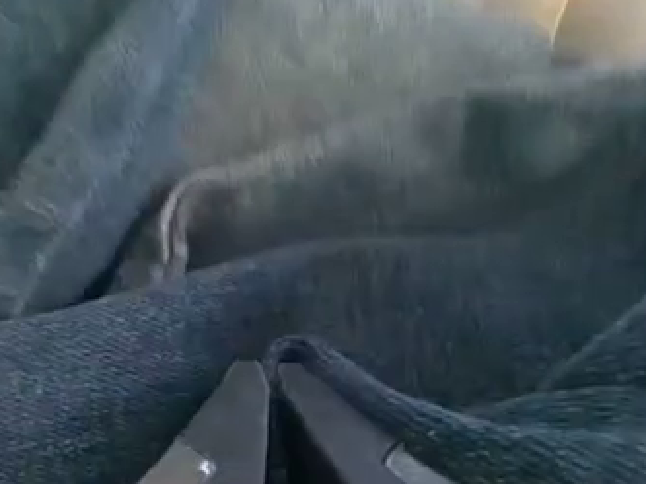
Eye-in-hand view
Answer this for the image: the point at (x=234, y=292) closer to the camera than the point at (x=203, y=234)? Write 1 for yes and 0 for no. 1
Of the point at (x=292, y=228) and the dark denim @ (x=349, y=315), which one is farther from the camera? the point at (x=292, y=228)
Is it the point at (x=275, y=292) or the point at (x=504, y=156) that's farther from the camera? the point at (x=504, y=156)
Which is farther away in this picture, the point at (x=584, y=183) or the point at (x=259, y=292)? the point at (x=584, y=183)
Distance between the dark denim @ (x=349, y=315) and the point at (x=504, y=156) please 62 mm
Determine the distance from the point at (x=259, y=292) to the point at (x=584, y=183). 87 mm
